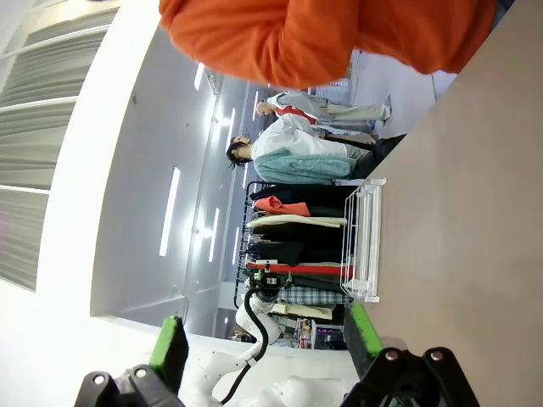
For the spot at pixel <366, 357> versus the spot at pixel <455, 387>, the deeper object is the spot at pixel <366, 357>.
The camera sees the spot at pixel <405, 377> at a depth of 88 mm.
The estimated depth of the spot at pixel <120, 391> from the camera is 77 mm.
